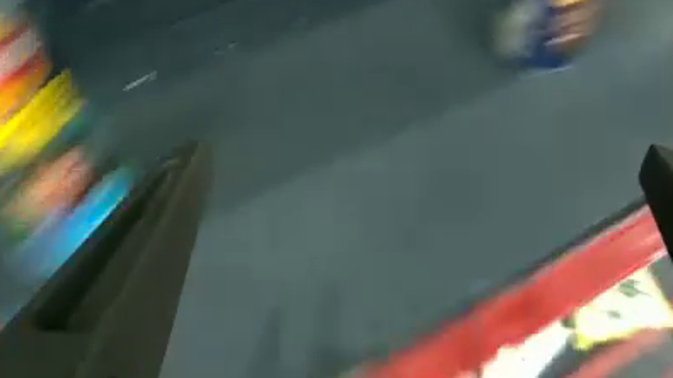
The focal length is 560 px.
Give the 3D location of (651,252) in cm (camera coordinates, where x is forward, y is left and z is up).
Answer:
(35.2, -20.9, -4.3)

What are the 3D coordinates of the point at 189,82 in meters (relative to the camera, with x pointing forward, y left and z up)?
(0.467, 0.117, 0.086)

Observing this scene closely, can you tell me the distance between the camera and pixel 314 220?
0.366 meters

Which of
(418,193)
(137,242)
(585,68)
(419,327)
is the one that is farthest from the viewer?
(585,68)

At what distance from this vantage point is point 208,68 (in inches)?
18.70

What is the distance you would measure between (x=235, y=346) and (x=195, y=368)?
0.95 inches

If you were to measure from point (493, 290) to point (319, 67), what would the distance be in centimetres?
23.8

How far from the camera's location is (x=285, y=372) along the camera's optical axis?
0.305m

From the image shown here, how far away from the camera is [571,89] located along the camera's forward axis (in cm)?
41.5

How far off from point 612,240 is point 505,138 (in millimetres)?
102

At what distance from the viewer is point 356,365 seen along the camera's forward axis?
0.302m

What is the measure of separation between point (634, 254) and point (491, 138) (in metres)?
0.123

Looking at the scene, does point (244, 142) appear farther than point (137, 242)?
Yes

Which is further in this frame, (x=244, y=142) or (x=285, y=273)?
(x=244, y=142)

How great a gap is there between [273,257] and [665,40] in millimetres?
363

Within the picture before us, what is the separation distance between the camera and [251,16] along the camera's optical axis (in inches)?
18.25

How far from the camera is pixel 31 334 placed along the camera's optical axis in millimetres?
79

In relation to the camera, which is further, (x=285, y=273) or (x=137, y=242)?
(x=285, y=273)

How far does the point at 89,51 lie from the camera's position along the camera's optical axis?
1.387 ft

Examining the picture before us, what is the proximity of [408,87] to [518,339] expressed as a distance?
207mm

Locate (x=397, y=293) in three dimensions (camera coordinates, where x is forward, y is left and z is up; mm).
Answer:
(325, -37, -62)

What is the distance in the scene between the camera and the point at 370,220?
0.360m

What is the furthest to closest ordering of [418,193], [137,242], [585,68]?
[585,68] → [418,193] → [137,242]
